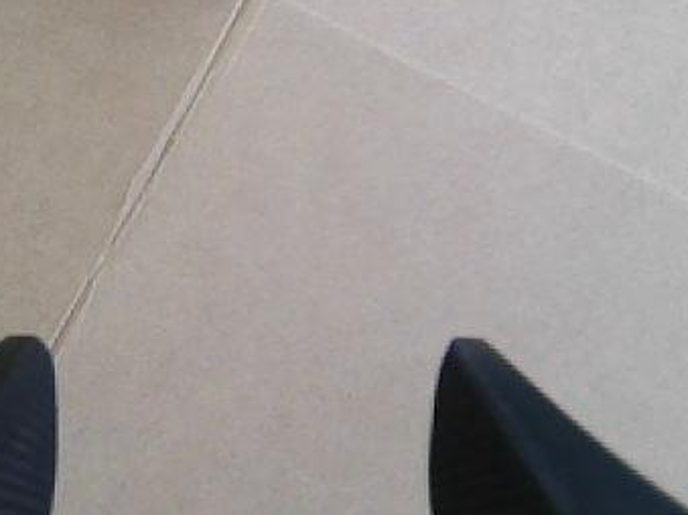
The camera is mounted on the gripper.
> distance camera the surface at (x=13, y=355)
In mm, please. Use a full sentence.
The distance from the camera to the surface at (x=13, y=355) is 110 mm.
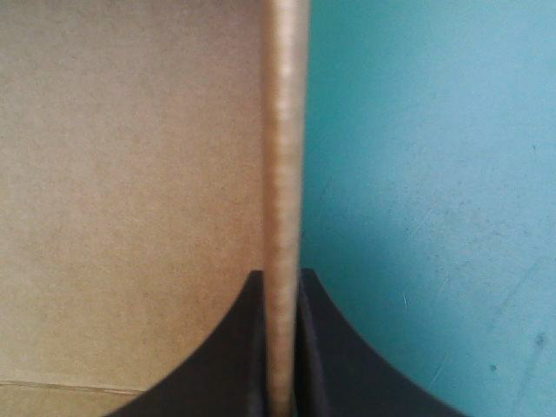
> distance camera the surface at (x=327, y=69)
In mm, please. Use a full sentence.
The distance from the camera to the surface at (x=327, y=69) is 422 mm.
